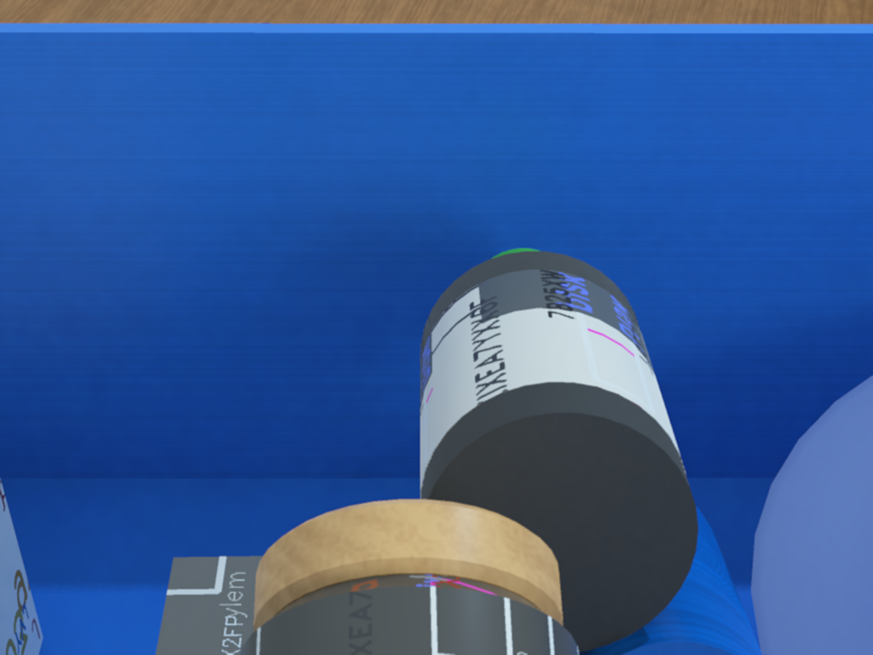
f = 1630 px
Query: distance camera the bottle at 559,433
In m, please. Reply in plain English.
Result: That's 0.341 m.
Query: How far away does the surface at 620,42 sit from the point where this was shot (m)? Reply in plain English.
Result: It's 0.473 m away.
Query: camera distance: the surface at 803,622 less than the surface at 210,354? Reply YES or NO.
Result: YES
